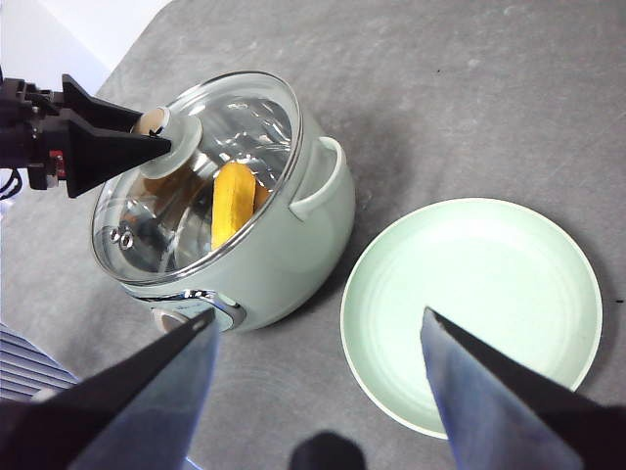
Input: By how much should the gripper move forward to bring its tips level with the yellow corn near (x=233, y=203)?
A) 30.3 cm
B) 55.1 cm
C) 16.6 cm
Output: A) 30.3 cm
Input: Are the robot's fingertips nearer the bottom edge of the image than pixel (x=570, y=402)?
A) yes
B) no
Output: B) no
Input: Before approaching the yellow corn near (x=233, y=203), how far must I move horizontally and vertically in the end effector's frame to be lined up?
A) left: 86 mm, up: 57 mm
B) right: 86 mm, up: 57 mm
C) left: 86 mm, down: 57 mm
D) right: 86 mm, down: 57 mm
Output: C) left: 86 mm, down: 57 mm
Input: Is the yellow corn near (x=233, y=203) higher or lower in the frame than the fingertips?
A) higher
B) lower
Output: A) higher
